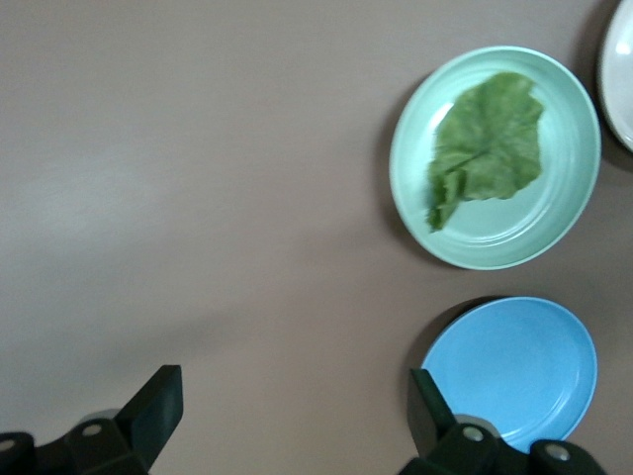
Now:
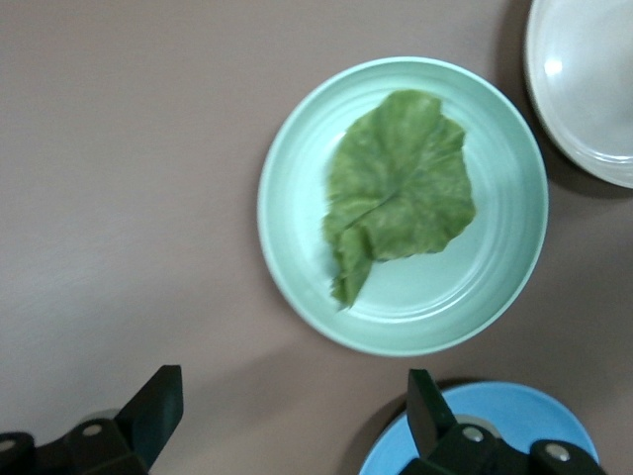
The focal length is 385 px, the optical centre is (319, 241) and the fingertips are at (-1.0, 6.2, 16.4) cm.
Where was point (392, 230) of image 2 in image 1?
[482, 177]
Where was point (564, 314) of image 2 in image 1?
[590, 258]
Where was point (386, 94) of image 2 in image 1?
[491, 73]
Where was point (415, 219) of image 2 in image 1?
[497, 171]
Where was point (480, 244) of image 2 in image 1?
[538, 197]
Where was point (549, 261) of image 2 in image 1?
[588, 217]
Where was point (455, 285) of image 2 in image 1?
[515, 225]
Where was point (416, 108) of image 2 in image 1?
[516, 87]
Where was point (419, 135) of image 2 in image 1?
[513, 108]
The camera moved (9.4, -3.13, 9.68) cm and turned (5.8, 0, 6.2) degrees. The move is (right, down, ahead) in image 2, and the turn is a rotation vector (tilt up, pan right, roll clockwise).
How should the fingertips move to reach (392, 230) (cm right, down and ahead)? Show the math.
In image 1: (482, 177)
Lens distortion: small
Corrected for the turn = (482, 177) rotated by (-5.8, 0, -6.2) degrees = (474, 200)
Parallax in x = 474 - 392 = 82 px
Pixels from centre = 474 - 319 = 155 px
Depth = (focal length * move right - pixels from centre * move ahead) / parallax = (385 * 9.4 - 155 * 9.68) / 82 = (3619 - 1500.4) / 82 = 2118.6 / 82 = 25.8 cm
Right of the camera = (x - centre x) * depth / focal length = (392 - 319) * 25.8 / 385 = 4.9 cm
Down from the camera = (y - centre y) * depth / focal length = (230 - 241) * 25.8 / 385 = -0.7 cm
Offset = (right, down, depth) - fingertips = (4.9, -0.7, 25.8) - (-1.0, 6.2, 16.4) = (5.9, -6.9, 9.4) cm
Would the fingertips close on that exact spot? no
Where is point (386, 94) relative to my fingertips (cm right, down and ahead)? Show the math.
In image 1: (491, 73)
Lens distortion: small
Corrected for the turn = (491, 73) rotated by (-5.8, 0, -6.2) degrees = (468, 101)
Parallax in x = 468 - 386 = 82 px
Pixels from centre = 468 - 319 = 149 px
Depth = (focal length * move right - pixels from centre * move ahead) / parallax = (385 * 9.4 - 149 * 9.68) / 82 = (3619 - 1442.32) / 82 = 2176.68 / 82 = 26.5 cm
Right of the camera = (x - centre x) * depth / focal length = (386 - 319) * 26.5 / 385 = 4.6 cm
Down from the camera = (y - centre y) * depth / focal length = (94 - 241) * 26.5 / 385 = -10.1 cm
Offset = (right, down, depth) - fingertips = (4.6, -10.1, 26.5) - (-1.0, 6.2, 16.4) = (5.6, -16.3, 10.1) cm
Would the fingertips close on that exact spot? no
